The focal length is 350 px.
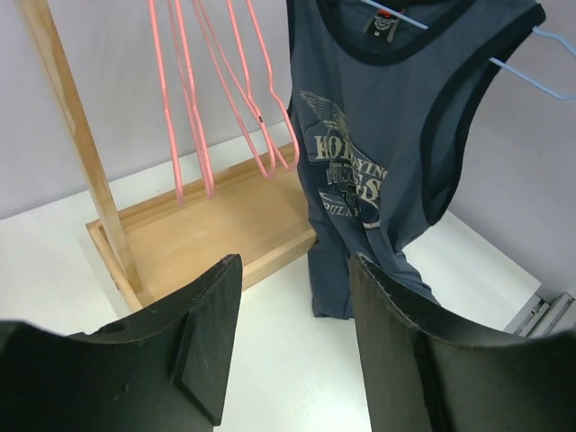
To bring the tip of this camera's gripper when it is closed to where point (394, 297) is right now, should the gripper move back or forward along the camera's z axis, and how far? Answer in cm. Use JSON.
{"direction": "back", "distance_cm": 5.3}

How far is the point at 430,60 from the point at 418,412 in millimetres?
417

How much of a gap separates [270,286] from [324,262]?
0.357 feet

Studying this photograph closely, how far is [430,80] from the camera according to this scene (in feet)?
1.333

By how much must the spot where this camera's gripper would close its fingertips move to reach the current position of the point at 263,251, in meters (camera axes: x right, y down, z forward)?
(-0.056, 0.047, 0.515)

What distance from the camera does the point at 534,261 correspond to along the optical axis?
2.378 feet

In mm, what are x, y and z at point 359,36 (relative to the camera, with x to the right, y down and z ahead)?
(85, -230, 446)

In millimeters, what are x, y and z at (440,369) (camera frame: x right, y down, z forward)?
(24, 24, 56)

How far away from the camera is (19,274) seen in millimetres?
572

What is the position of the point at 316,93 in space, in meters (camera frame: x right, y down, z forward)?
(0.036, -0.189, 0.537)

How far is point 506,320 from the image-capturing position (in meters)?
0.645

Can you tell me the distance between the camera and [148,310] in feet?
0.291

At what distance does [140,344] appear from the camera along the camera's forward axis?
5.7 cm

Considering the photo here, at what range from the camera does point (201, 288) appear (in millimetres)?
104

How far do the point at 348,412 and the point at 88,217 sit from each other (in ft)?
1.875

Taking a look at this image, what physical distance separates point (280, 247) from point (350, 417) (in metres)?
0.284

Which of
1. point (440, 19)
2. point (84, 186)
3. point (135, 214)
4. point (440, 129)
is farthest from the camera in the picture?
point (84, 186)

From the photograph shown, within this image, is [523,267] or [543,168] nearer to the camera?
[543,168]

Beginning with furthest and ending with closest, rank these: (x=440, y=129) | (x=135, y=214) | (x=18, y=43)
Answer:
1. (x=135, y=214)
2. (x=18, y=43)
3. (x=440, y=129)

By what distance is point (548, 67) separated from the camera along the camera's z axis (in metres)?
0.579

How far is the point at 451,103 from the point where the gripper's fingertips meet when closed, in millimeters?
352

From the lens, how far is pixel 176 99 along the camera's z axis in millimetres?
708

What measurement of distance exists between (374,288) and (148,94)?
685mm

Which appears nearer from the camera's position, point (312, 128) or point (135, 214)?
point (312, 128)

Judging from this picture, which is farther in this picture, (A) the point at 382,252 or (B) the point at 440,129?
(A) the point at 382,252

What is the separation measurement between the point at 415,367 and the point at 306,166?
550 millimetres

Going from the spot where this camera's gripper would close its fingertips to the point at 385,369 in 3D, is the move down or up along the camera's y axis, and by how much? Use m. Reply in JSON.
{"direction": "down", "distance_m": 0.020}
